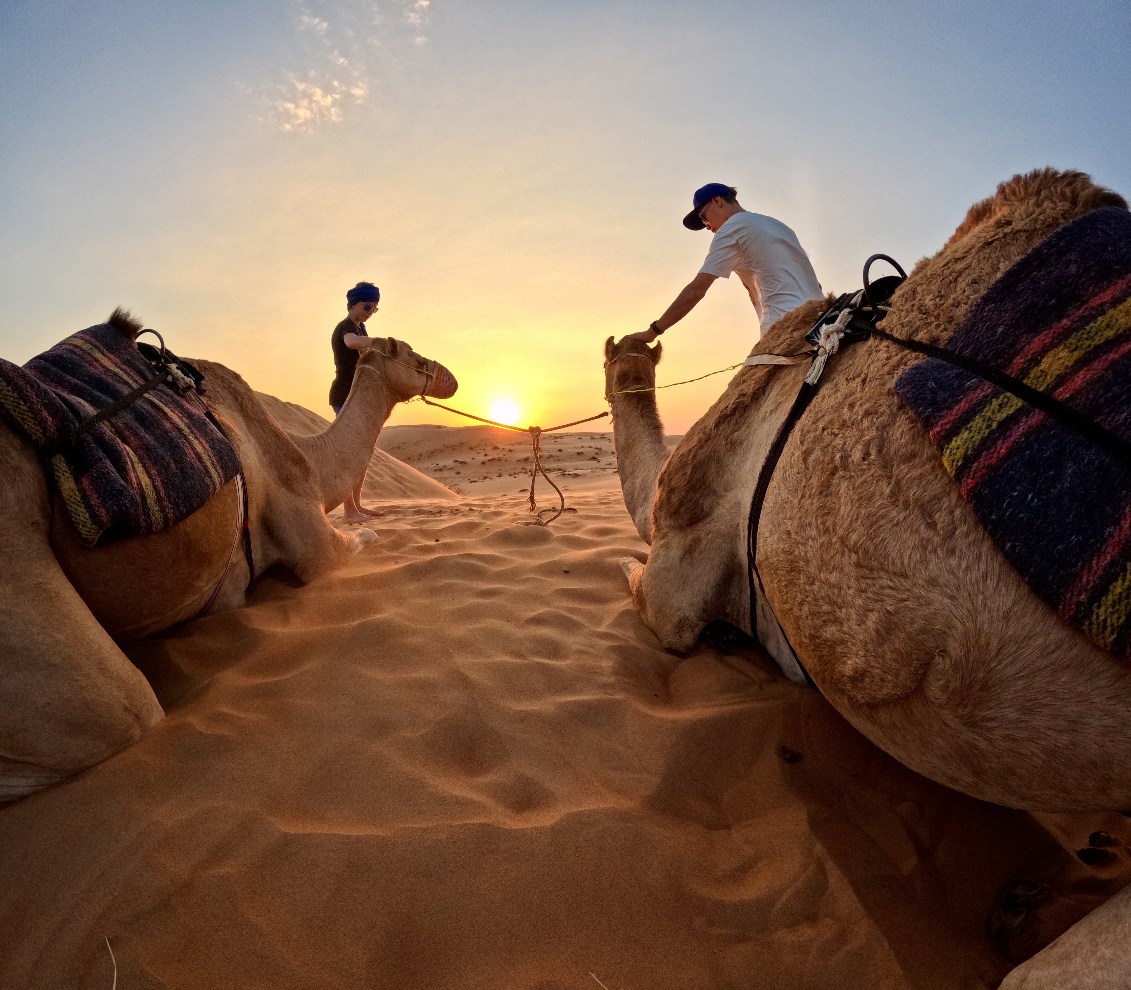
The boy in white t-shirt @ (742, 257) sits 3.55 m from the camera.
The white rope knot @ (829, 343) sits 1.79 m from the camera.
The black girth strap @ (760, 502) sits 1.82 m from the camera.
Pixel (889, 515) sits 1.43 m from the camera.
